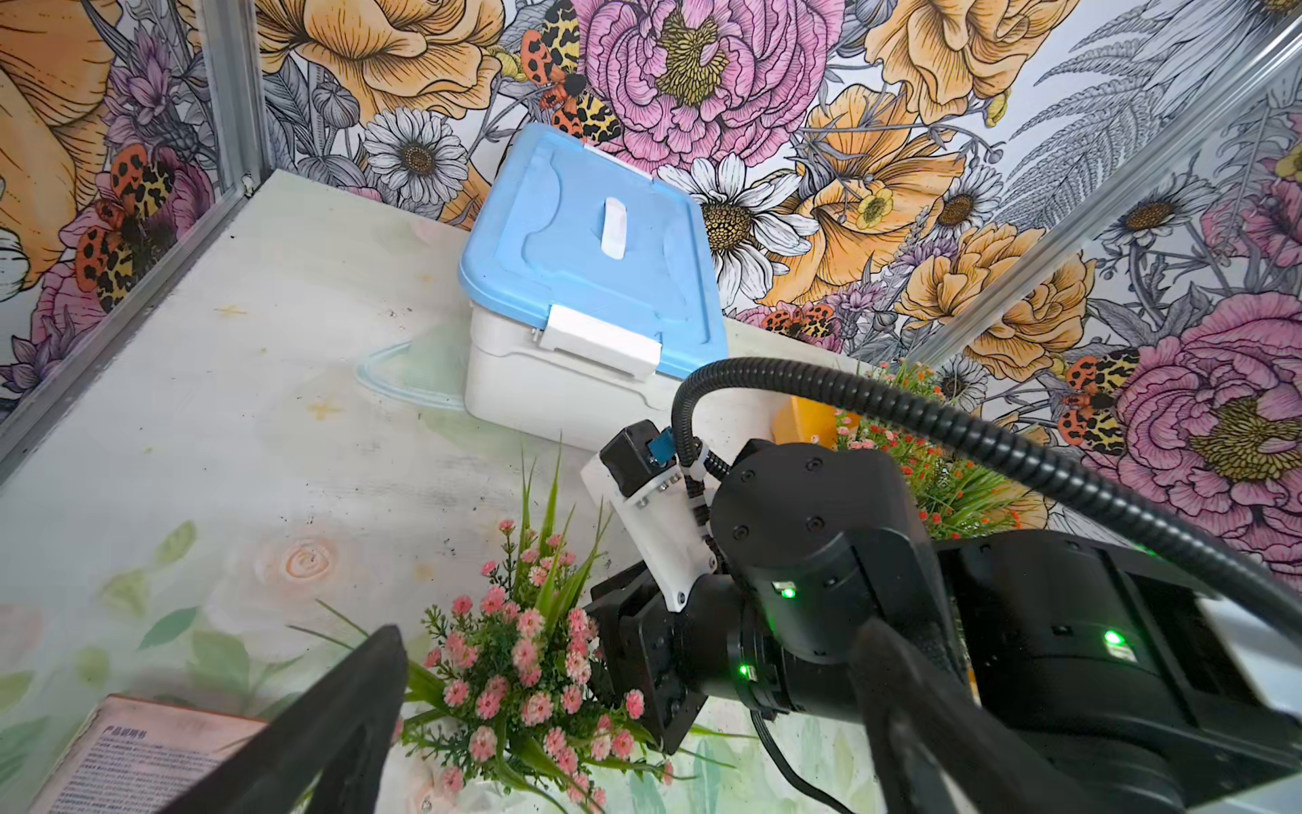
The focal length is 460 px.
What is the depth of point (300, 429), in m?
0.392
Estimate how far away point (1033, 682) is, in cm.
14.6
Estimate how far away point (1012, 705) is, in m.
0.147
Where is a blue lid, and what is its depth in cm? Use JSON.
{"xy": [536, 261], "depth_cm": 37.1}
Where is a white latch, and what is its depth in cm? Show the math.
Pixel: (576, 332)
Endpoints: (547, 325), (659, 361)
Span in pixels = sqrt((659 - 547)^2 + (361 - 325)^2) = 118 px
Real span ≈ 9.1 cm
Distance = focal length * real span / span in pixels = 460 * 9.1 / 118 = 35.5 cm
